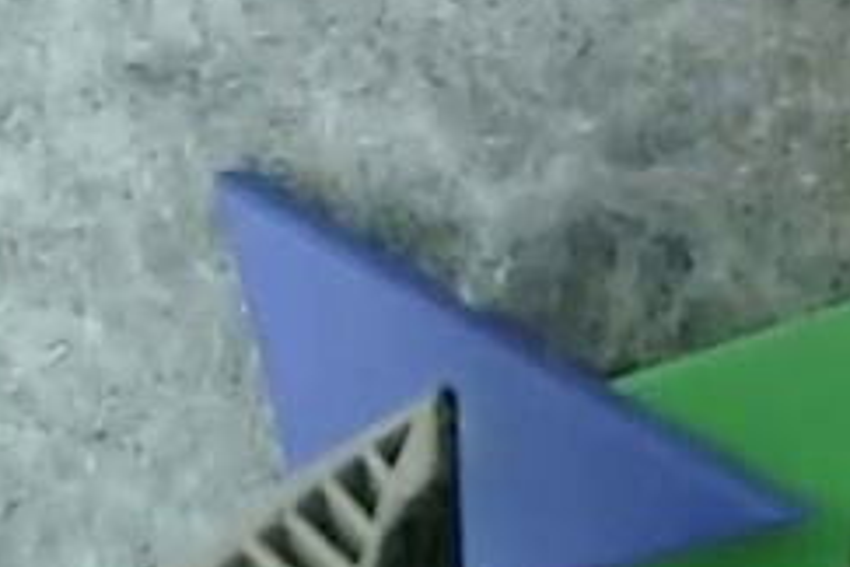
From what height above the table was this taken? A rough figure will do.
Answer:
It's 168 millimeters up.
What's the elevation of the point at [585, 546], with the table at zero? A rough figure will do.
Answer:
Its height is 18 millimeters.
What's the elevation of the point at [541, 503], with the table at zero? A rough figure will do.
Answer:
It's 18 millimeters up.
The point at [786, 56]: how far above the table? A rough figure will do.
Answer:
Its height is 0 millimeters.
